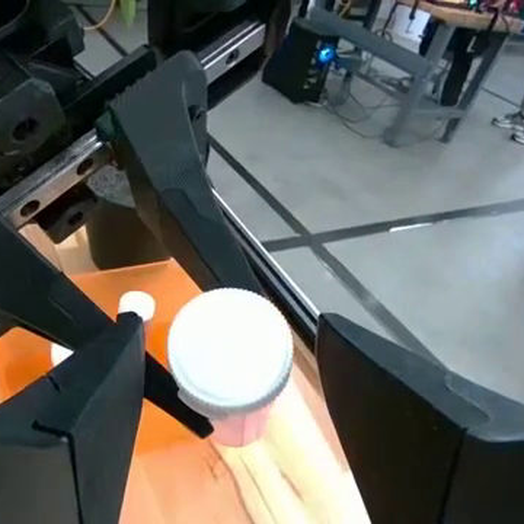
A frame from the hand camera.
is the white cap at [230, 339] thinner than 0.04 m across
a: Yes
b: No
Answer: a
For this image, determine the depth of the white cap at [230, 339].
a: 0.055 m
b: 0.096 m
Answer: b
